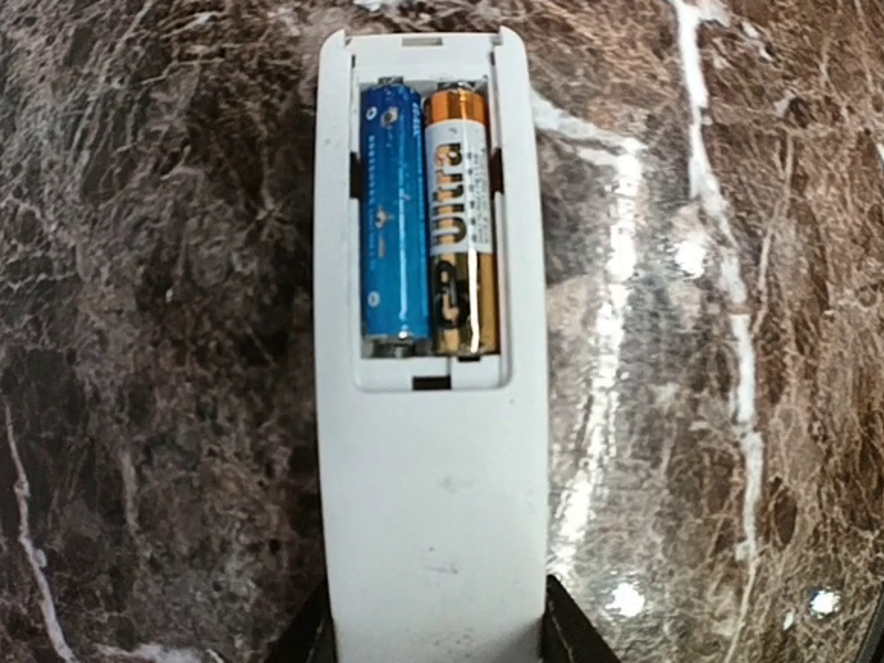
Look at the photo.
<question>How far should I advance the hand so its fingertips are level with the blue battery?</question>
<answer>0.6 inches.</answer>
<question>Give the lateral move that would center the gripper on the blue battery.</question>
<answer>Left: 0.3 inches.</answer>
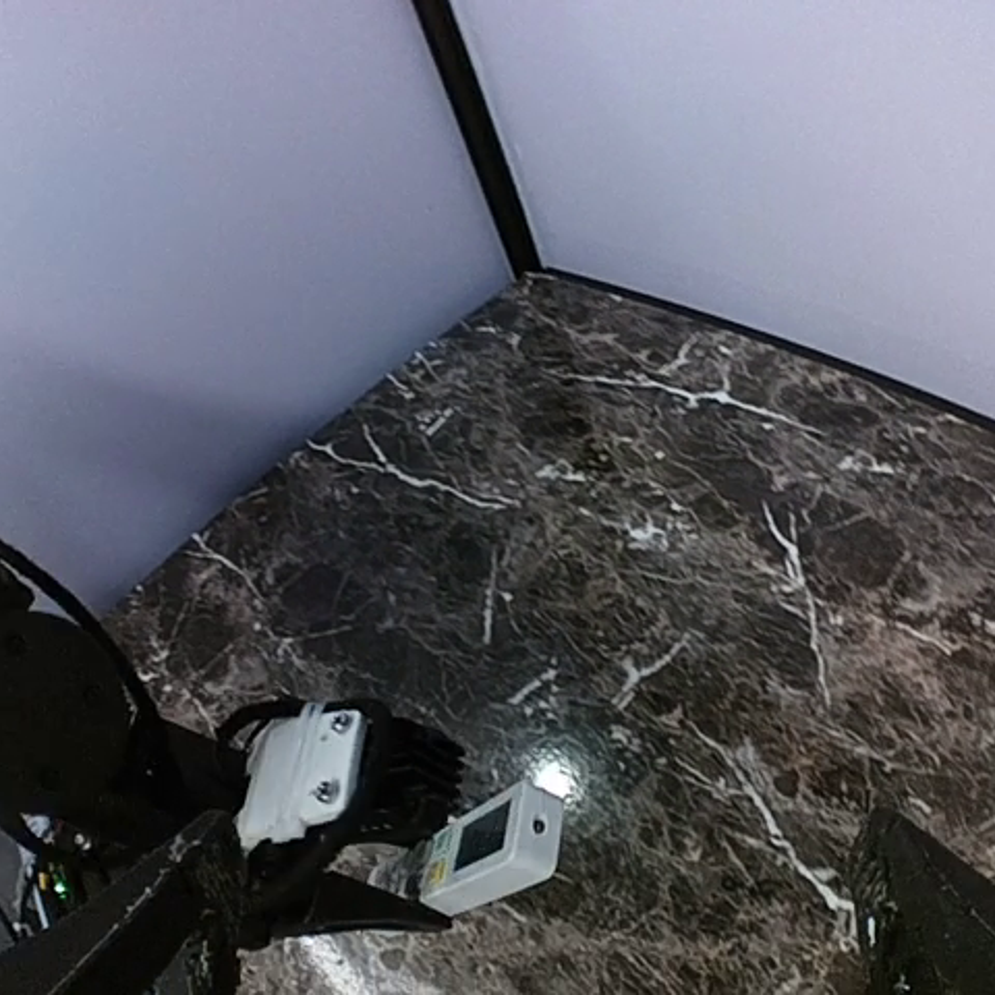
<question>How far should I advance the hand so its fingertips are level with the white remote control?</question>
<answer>3.8 inches.</answer>
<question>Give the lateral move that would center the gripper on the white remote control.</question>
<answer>Left: 1.0 inches.</answer>
